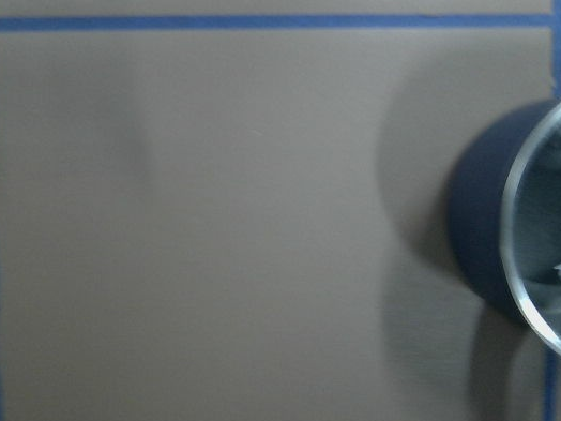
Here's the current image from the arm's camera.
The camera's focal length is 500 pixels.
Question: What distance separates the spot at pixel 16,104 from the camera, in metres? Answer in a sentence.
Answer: The range from the camera to the spot at pixel 16,104 is 0.329 m.

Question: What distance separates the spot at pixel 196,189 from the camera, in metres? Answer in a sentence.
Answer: The range from the camera to the spot at pixel 196,189 is 0.346 m.

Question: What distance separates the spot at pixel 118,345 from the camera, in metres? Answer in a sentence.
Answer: The range from the camera to the spot at pixel 118,345 is 0.347 m.

